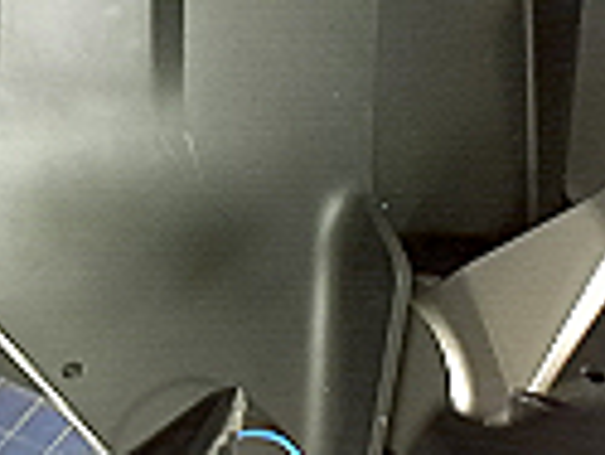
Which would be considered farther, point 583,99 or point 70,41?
point 583,99

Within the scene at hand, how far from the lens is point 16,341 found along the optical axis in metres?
0.211

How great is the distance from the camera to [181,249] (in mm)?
241

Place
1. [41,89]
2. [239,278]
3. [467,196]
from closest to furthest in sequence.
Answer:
[41,89]
[239,278]
[467,196]

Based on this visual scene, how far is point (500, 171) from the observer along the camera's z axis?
36.9cm

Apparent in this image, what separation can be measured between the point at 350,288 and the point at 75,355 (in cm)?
15.8

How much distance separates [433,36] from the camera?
34.2 cm

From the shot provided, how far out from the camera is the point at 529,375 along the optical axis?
0.207 m

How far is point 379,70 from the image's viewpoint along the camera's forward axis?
1.062ft

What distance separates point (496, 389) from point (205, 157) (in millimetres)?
195

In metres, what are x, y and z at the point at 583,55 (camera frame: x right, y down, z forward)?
(0.226, -0.138, 0.352)

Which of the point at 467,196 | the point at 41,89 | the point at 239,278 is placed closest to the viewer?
the point at 41,89

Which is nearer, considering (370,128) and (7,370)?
(7,370)

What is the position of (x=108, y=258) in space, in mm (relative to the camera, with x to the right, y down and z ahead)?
(-102, 17, 226)

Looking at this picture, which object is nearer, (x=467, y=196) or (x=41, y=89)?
(x=41, y=89)

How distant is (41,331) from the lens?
21.5cm

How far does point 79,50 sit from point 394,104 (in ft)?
0.697

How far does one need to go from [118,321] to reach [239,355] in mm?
73

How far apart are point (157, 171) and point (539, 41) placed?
1.115ft

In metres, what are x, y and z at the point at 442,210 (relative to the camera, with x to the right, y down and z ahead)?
(0.113, -0.014, 0.350)

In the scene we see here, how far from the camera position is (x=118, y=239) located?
227mm

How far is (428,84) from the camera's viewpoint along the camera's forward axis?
0.340m

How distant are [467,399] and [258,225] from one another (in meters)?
0.148
